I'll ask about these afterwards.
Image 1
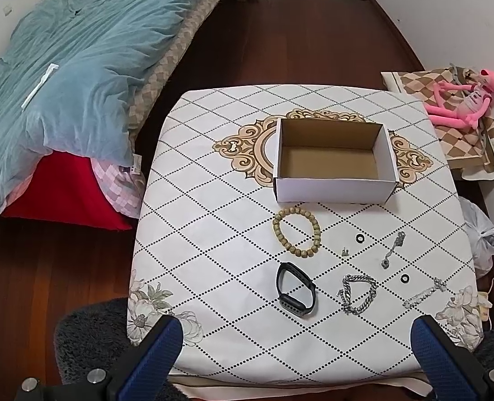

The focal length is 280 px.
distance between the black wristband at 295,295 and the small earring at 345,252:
0.098 meters
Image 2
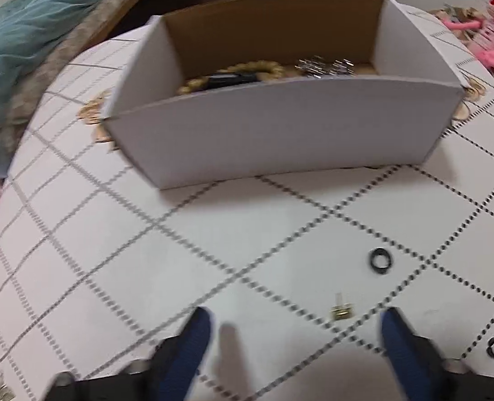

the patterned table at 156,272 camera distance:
0.151 meters
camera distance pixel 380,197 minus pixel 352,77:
0.047 meters
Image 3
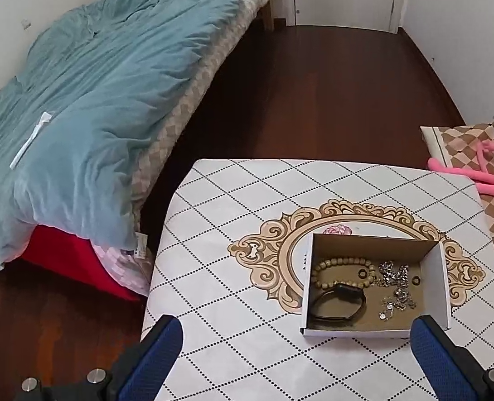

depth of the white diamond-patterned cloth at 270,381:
0.297 meters
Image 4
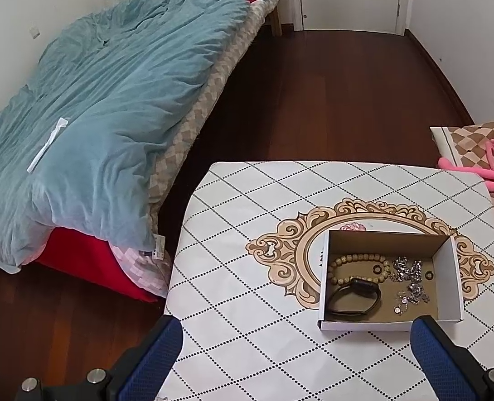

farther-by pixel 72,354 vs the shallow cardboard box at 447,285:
0.559 meters
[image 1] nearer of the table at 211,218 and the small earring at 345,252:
The small earring
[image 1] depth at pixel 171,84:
1.370 meters
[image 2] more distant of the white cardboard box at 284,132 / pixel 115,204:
Pixel 115,204
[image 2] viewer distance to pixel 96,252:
0.165 meters
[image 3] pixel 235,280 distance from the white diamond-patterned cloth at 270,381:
0.150 meters
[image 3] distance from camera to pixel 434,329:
0.079 meters
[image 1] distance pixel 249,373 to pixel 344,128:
0.405 meters
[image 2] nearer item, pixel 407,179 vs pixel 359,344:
Pixel 359,344
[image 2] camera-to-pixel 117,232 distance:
0.169 meters
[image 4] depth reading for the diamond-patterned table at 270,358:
0.323 meters
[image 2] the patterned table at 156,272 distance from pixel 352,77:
0.141 meters
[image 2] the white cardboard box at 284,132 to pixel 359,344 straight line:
0.112 meters
